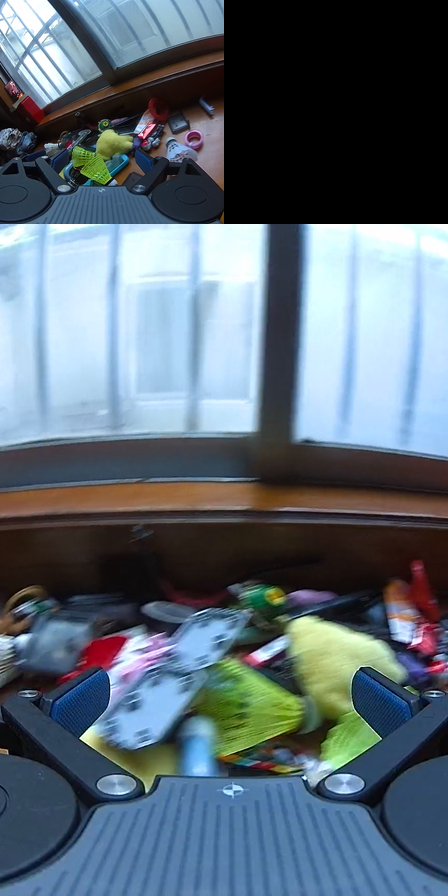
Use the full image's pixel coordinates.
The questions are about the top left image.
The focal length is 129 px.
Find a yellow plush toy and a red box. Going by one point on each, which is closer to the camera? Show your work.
Yellow plush toy: at (113, 143), depth ≈ 31.3 cm
Red box: at (30, 108), depth ≈ 73.1 cm
Compare the depths: 31.3 < 73.1
Closer to the camera: yellow plush toy
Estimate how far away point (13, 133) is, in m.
0.63
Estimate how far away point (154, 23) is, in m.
0.38
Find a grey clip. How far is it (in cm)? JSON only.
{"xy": [206, 104], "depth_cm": 24.2}
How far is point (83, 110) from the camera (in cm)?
48.0
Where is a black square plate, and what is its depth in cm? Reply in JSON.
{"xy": [178, 123], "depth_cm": 27.8}
